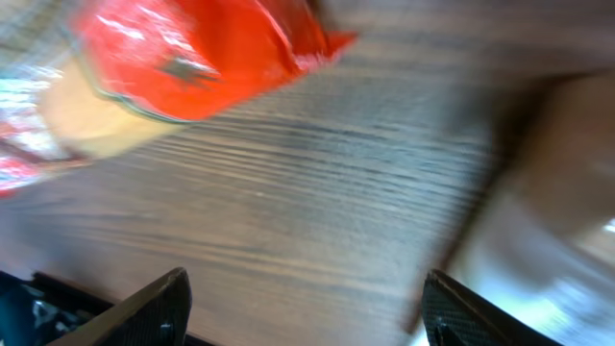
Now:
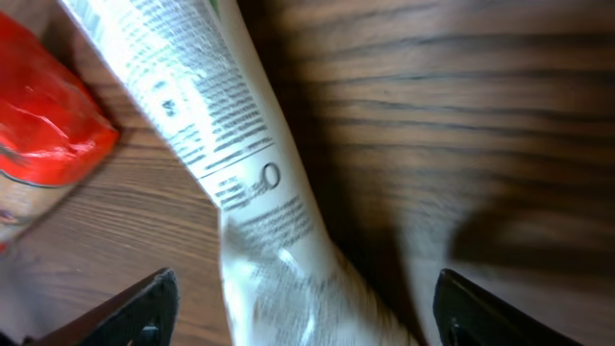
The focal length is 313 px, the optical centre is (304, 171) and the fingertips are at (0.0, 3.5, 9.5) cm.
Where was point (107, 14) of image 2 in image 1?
out of view
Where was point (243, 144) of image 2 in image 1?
out of view
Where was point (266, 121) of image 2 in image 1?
out of view
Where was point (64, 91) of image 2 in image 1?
out of view
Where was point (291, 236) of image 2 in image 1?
out of view
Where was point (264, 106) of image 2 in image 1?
out of view
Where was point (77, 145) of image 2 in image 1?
[298, 58]
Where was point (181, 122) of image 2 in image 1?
out of view
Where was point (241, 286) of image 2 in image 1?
out of view
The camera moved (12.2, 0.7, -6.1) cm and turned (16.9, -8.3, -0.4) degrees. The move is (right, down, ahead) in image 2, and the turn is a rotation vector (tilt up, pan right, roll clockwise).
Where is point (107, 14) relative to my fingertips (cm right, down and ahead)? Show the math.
Same point in image 1: out of view, so can't triangulate
Depth by eye ≈ 7.7 cm
Right of the camera = (x - centre x) · depth / focal length = (107 - 304) · 7.7 / 313 = -4.8 cm
Down from the camera = (y - centre y) · depth / focal length = (14 - 171) · 7.7 / 313 = -3.9 cm
From the fingertips = (right, down, depth) - fingertips = (-4.8, -3.9, 7.7) - (0.0, 3.5, 9.5) = (-4.8, -7.4, -1.8) cm
If I closed now, would that point be between the fingertips? no
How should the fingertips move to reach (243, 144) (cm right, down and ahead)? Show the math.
Same point in image 1: out of view, so can't triangulate
Depth by eye ≈ 8.5 cm
Right of the camera = (x - centre x) · depth / focal length = (243 - 304) · 8.5 / 313 = -1.7 cm
Down from the camera = (y - centre y) · depth / focal length = (144 - 171) · 8.5 / 313 = -0.7 cm
From the fingertips = (right, down, depth) - fingertips = (-1.7, -0.7, 8.5) - (0.0, 3.5, 9.5) = (-1.7, -4.2, -1.0) cm
If I closed now, would that point be between the fingertips? no
